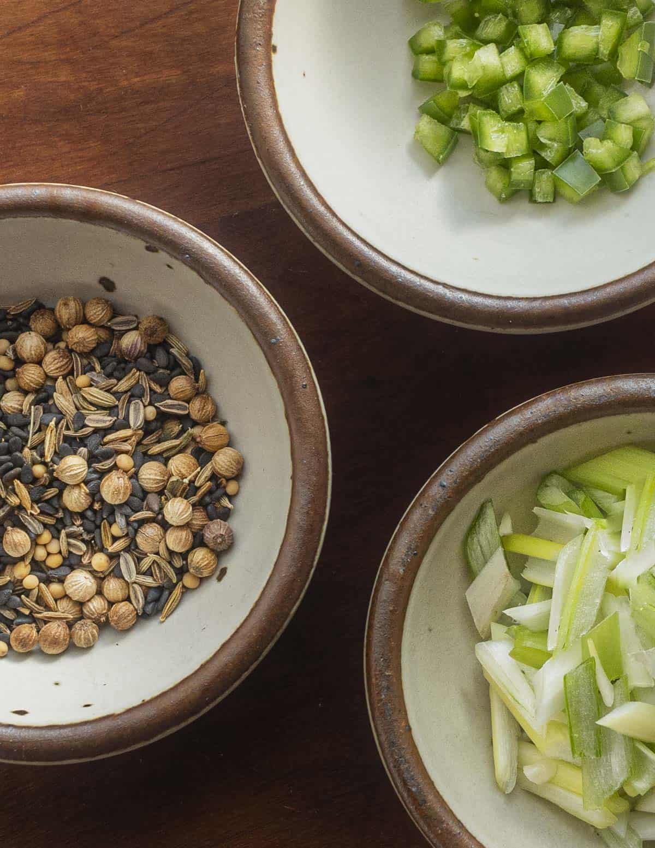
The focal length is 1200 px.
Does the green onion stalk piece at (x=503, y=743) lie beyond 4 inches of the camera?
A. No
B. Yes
B.
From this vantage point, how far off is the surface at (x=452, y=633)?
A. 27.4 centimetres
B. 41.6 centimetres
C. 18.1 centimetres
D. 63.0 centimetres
C.
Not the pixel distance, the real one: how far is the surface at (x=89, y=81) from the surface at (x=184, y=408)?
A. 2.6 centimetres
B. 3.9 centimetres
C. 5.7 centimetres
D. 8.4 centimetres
C.
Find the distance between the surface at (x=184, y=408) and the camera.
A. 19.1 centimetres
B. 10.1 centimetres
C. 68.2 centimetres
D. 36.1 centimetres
A.
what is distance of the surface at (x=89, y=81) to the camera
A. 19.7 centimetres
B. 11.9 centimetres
A.
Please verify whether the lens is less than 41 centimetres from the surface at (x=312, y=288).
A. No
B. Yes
B.
